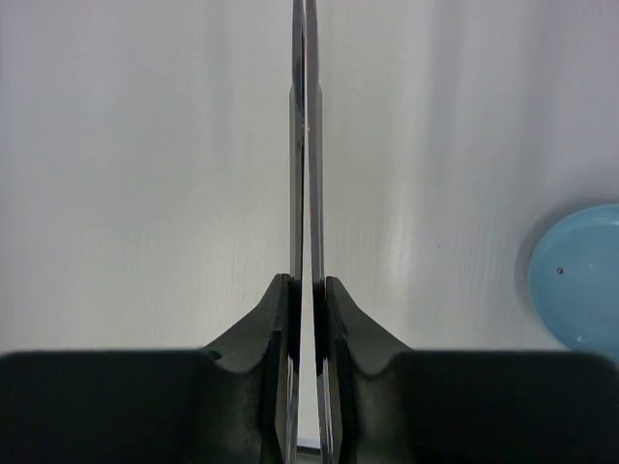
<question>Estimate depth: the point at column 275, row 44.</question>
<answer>Roughly 30.2 cm.</answer>
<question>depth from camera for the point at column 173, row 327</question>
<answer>About 32.6 cm.</answer>
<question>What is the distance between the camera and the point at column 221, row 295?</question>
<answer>Looks like 31.9 cm.</answer>
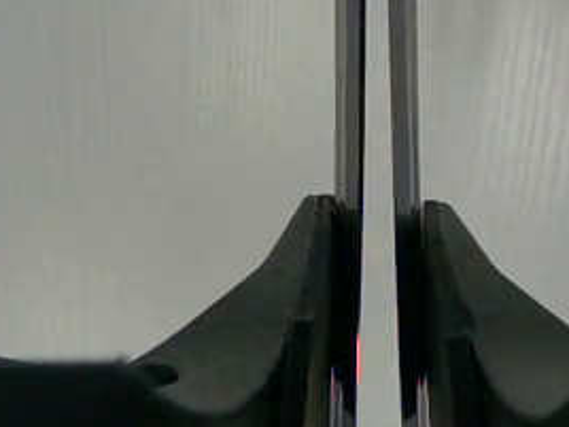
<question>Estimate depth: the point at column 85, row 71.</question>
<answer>Roughly 35.5 cm.</answer>
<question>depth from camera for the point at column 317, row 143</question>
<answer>About 34.0 cm.</answer>
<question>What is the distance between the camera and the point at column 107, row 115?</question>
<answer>Looks like 36.3 cm.</answer>
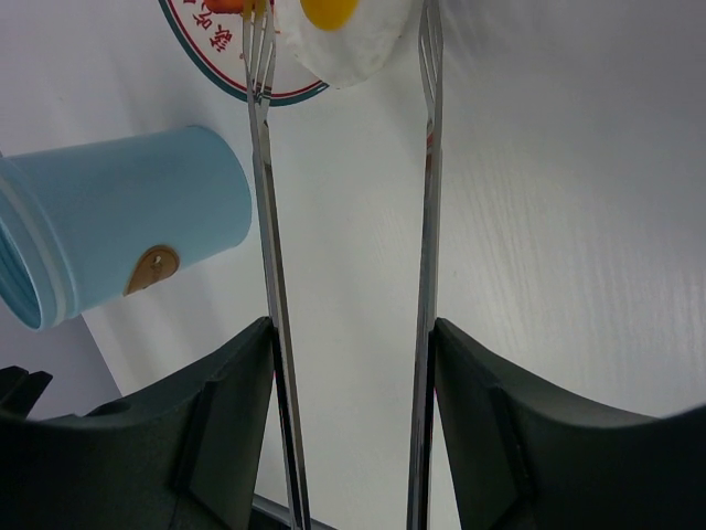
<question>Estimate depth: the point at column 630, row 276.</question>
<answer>Roughly 19.9 cm.</answer>
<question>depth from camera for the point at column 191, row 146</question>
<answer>About 31.3 cm.</answer>
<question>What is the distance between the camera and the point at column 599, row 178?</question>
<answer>Looks like 19.1 cm.</answer>
